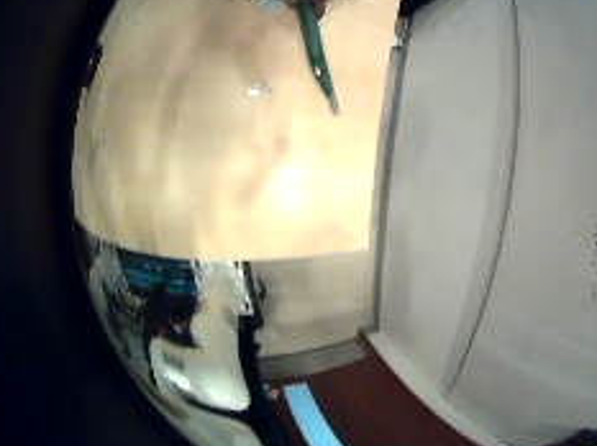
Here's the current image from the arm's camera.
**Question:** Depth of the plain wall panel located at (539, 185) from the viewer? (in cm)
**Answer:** 23.6 centimetres

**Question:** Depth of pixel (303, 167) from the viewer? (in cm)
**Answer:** 41.2 centimetres

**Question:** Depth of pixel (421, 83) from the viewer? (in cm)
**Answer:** 70.5 centimetres

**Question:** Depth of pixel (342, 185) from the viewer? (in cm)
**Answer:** 43.4 centimetres

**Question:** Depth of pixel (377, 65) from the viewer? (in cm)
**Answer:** 33.5 centimetres

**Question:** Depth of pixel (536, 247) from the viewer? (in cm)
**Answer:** 27.3 centimetres

